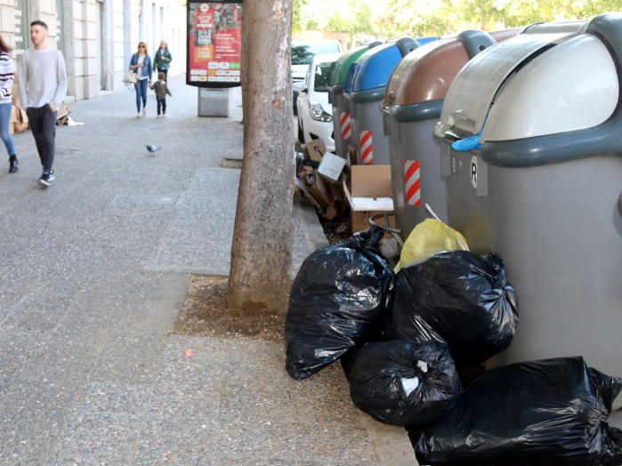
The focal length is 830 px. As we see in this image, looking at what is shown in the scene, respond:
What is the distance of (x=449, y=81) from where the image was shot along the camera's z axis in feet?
19.1

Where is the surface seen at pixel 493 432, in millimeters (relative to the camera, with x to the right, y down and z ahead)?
(754, 827, 3476)

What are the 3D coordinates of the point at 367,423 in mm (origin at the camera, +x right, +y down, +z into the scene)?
(258, 866, 3786)

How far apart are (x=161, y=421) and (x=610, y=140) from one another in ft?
7.76

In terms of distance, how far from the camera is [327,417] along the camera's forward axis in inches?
151

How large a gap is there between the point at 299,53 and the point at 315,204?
37.0 feet

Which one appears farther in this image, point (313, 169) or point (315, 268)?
point (313, 169)

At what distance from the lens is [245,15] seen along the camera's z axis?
4964mm

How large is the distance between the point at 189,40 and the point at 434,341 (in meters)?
14.2

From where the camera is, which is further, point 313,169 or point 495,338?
point 313,169

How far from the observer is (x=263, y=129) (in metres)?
4.98

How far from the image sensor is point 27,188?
9069 mm

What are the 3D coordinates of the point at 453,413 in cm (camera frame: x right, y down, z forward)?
(62, 78, 364)

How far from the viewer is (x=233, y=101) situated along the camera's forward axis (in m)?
25.9

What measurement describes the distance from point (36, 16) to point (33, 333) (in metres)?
14.8

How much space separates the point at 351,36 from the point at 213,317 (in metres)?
76.5

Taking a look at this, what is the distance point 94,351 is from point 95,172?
631 cm

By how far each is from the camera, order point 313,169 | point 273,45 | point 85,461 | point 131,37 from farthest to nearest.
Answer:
point 131,37 > point 313,169 > point 273,45 > point 85,461

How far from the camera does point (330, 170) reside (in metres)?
8.55

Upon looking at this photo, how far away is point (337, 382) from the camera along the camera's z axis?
4.21 meters

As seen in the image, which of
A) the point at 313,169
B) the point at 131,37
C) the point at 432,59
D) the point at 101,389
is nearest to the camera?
the point at 101,389

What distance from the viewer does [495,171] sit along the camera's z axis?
13.2ft
